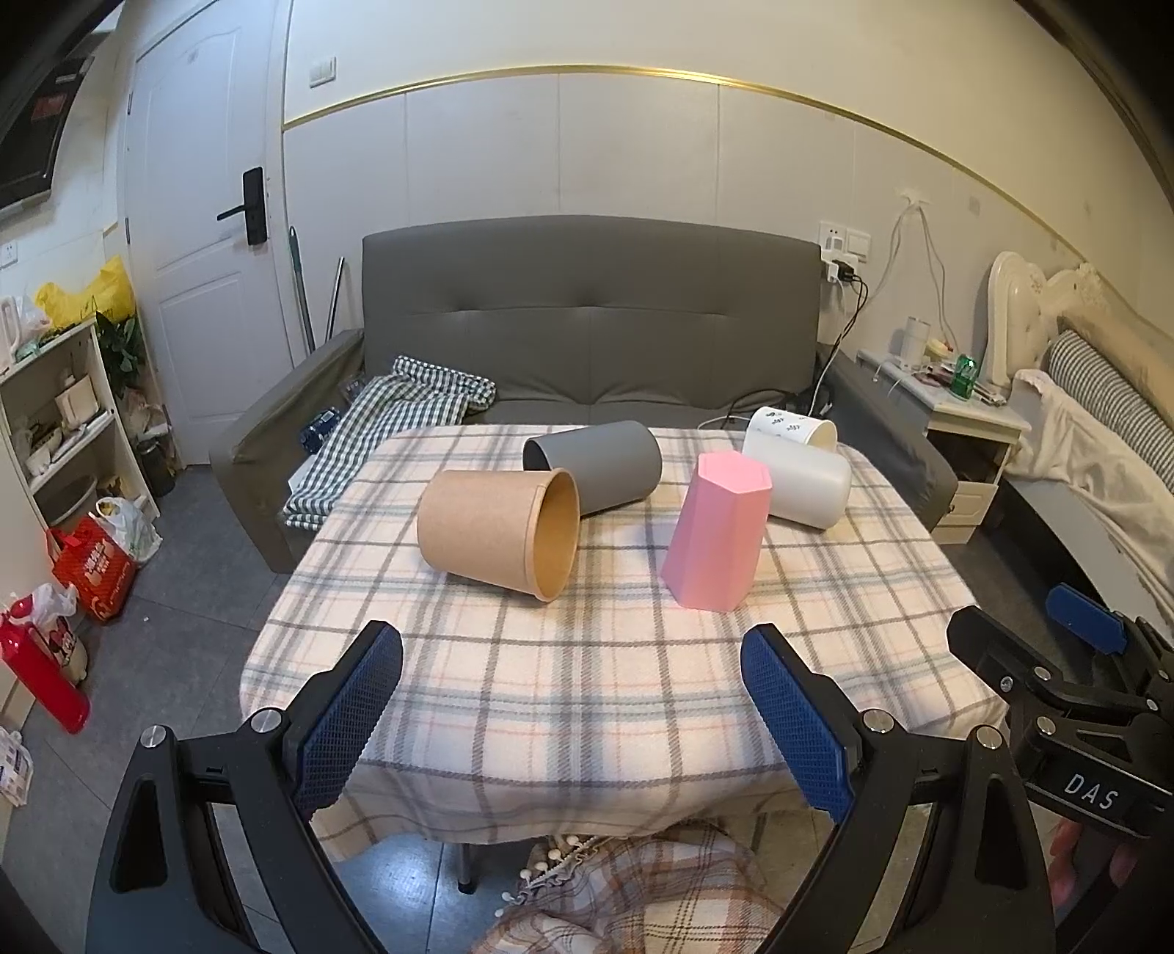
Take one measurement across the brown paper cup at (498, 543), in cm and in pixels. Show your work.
Real size ≈ 7.1 cm
Opposite edges: (498, 471), (498, 585)
Apparent size = 585 − 471 = 114 px
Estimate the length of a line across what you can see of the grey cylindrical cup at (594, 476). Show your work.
Real size ≈ 6.8 cm
Opposite edges: (585, 427), (601, 510)
Apparent size = √((601 − 585)² + (510 − 427)²) = 85 px
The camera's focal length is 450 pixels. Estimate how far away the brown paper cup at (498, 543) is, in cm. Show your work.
Depth = focal length × real size / apparent size = 450 × 7.1 / 114 = 28.0 cm
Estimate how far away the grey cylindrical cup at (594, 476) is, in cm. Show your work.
Depth = focal length × real size / apparent size = 450 × 6.8 / 85 = 36.0 cm
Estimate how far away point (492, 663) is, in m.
0.262
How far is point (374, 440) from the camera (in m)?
0.826
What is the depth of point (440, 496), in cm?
28.7
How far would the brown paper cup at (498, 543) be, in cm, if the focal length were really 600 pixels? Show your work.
Depth = focal length × real size / apparent size = 600 × 7.1 / 114 = 37.4 cm
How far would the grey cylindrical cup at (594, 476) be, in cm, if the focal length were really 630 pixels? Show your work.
Depth = focal length × real size / apparent size = 630 × 6.8 / 85 = 50.4 cm
